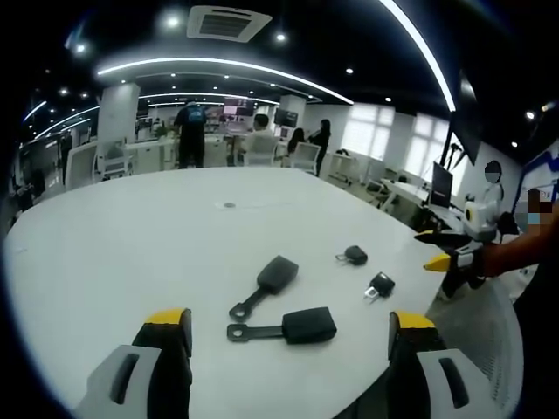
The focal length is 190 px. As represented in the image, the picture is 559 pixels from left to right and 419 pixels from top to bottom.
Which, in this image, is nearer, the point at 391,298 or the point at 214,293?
the point at 214,293

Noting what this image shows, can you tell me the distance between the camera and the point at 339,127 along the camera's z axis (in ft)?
18.487

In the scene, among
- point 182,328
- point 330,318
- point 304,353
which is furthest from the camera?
point 330,318

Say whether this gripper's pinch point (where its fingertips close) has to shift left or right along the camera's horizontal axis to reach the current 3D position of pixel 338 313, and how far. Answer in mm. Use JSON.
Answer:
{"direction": "right", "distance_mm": 88}

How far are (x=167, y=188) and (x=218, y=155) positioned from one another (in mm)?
2968

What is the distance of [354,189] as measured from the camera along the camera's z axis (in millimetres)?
4089

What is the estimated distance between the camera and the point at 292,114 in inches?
174.51

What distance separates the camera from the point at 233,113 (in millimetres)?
3414

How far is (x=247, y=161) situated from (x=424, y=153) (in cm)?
454.5

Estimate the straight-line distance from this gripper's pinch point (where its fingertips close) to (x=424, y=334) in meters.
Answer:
0.086

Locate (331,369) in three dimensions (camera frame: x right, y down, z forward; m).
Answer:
(0.063, 0.208, 0.197)

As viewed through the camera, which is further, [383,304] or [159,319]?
[383,304]

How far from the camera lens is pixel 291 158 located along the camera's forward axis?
138.70 inches

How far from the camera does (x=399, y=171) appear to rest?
4338 millimetres

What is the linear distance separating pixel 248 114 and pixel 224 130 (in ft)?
2.087

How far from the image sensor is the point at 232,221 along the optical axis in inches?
20.50

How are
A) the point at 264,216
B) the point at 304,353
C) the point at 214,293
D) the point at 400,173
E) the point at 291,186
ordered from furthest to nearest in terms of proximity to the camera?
the point at 400,173
the point at 291,186
the point at 264,216
the point at 214,293
the point at 304,353

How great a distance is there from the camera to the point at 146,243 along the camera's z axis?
346 mm

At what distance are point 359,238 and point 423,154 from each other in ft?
16.668

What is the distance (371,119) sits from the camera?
470.9 centimetres

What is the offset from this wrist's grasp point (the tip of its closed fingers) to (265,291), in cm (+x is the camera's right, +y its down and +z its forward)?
(-4.2, 6.1, 19.0)

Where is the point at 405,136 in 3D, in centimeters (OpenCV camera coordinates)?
(336.8, -247.7, 404.5)

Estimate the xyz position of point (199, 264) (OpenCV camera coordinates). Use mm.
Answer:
(-179, 84, 340)

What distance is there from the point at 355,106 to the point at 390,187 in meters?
4.379

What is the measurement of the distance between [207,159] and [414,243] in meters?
3.525

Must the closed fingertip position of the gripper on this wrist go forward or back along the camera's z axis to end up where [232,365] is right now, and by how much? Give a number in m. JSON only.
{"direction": "forward", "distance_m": 0.068}

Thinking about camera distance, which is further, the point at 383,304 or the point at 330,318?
the point at 383,304
